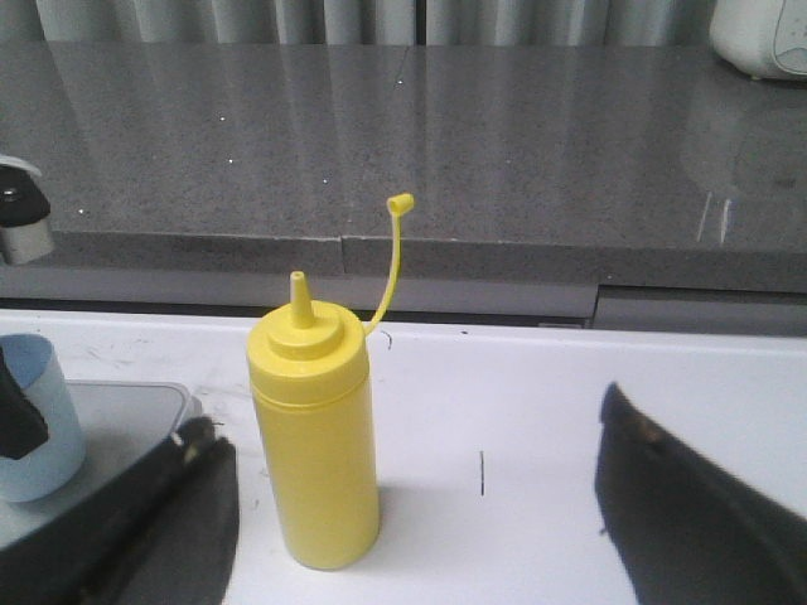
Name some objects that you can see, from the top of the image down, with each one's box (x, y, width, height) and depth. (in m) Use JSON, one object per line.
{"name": "white appliance", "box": [710, 0, 97, 79], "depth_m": 0.789}
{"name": "yellow squeeze bottle", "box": [247, 193, 167, 377], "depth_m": 0.296}
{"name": "light blue cup", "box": [0, 334, 86, 168], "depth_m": 0.374}
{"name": "gray tray", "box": [0, 381, 200, 167], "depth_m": 0.434}

